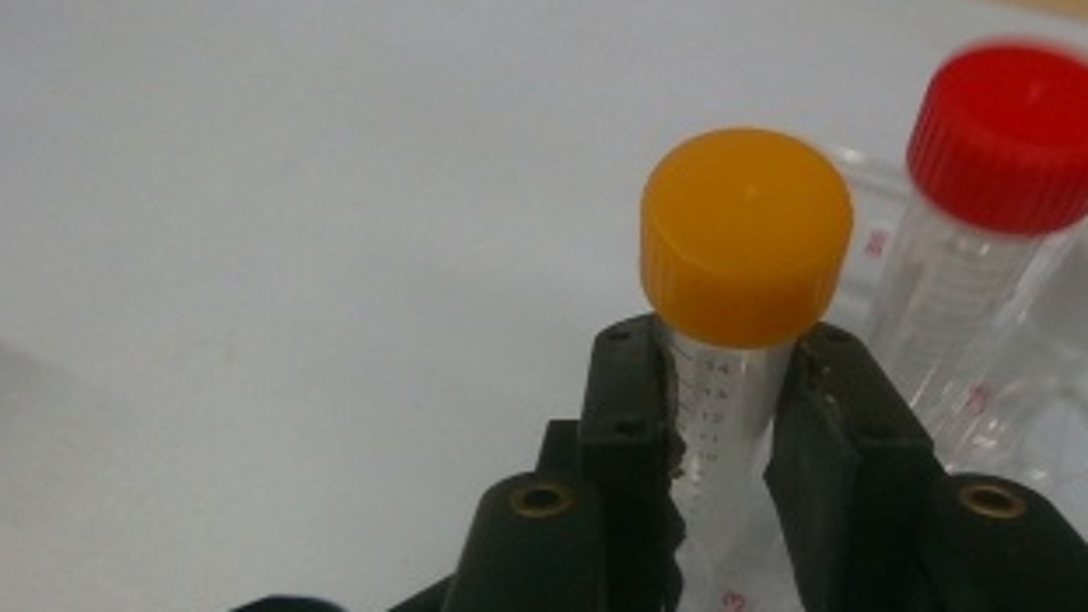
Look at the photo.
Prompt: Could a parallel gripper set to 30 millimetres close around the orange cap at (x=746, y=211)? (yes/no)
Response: Yes.

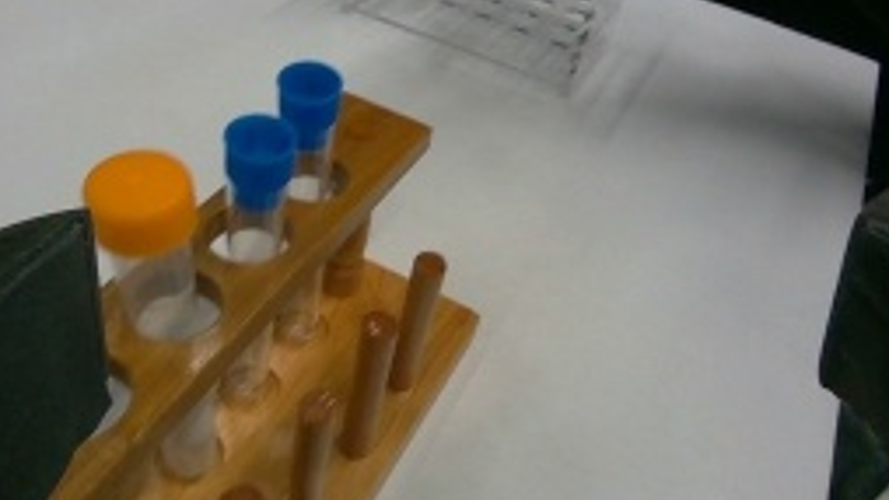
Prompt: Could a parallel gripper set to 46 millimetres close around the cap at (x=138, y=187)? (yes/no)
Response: Yes.

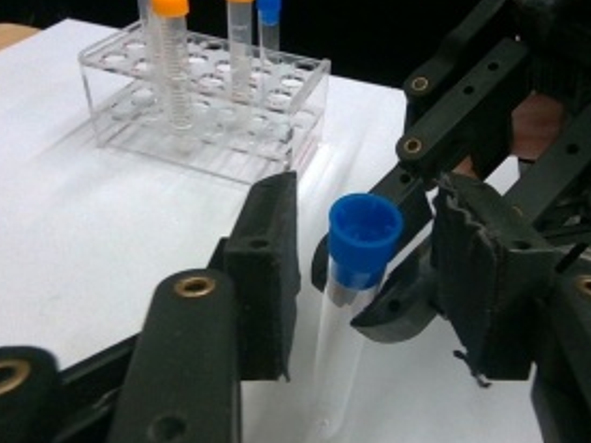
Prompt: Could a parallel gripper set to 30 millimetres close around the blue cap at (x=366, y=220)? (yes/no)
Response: Yes.

